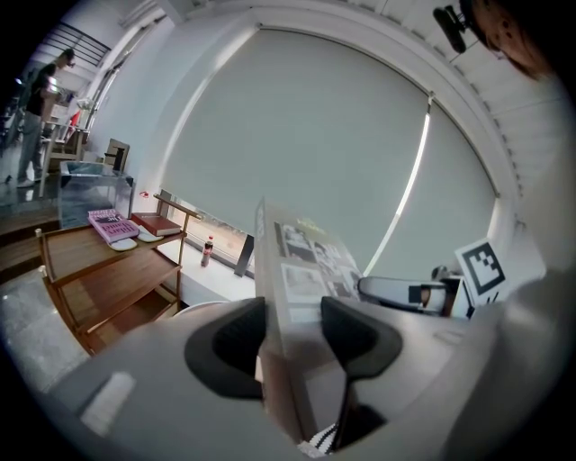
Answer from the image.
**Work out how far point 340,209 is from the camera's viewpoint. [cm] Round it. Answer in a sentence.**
Point 340,209 sits about 81cm away.

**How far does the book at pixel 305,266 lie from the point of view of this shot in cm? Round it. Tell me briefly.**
Close to 12cm.

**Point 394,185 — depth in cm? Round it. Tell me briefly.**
76cm or so.

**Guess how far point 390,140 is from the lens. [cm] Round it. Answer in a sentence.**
I'd say 71cm.

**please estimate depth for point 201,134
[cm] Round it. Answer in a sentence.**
It's roughly 74cm from the lens.

